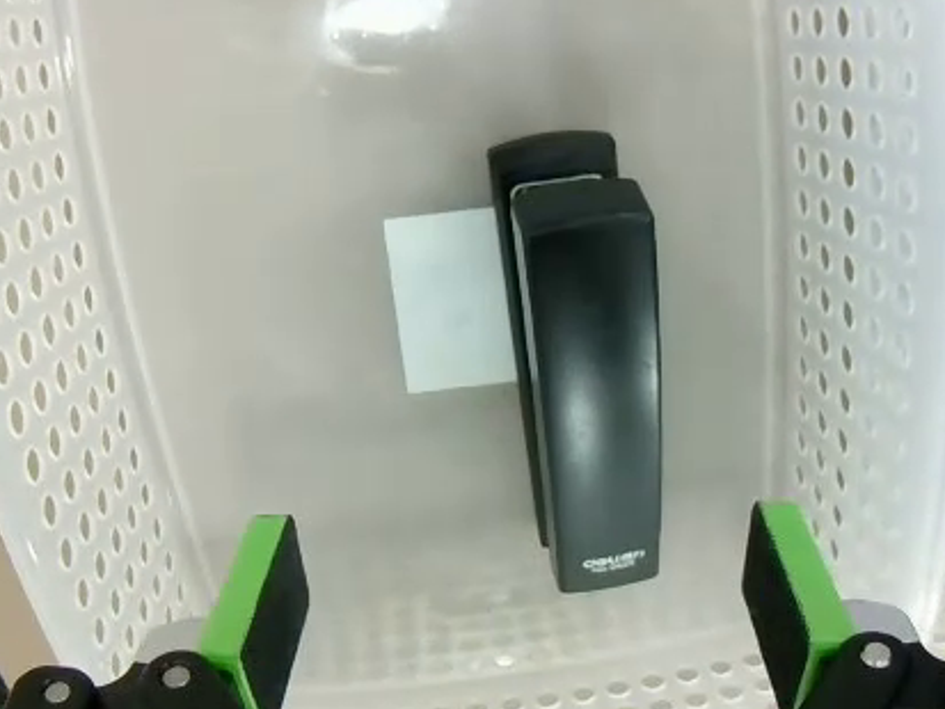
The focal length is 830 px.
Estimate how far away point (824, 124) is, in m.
0.198
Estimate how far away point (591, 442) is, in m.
0.188
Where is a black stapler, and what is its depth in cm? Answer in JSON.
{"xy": [580, 387], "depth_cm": 18.1}
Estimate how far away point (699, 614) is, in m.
0.263
